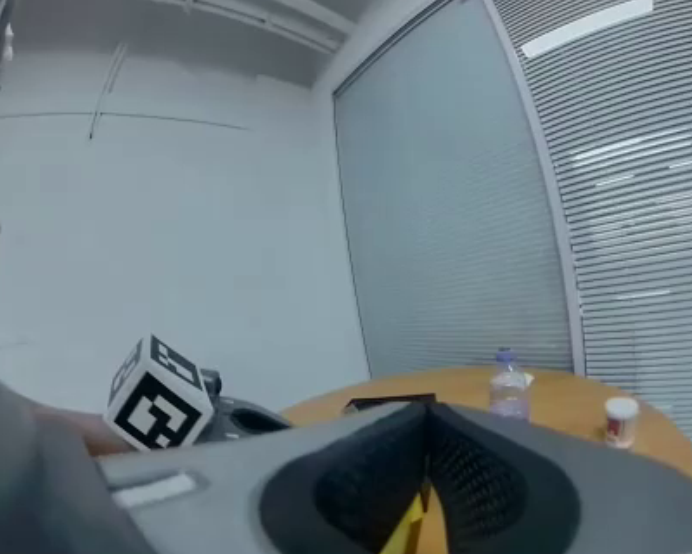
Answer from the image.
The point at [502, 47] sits 0.7 meters from the camera.
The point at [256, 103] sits 1.6 meters from the camera.
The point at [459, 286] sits 0.9 meters from the camera.
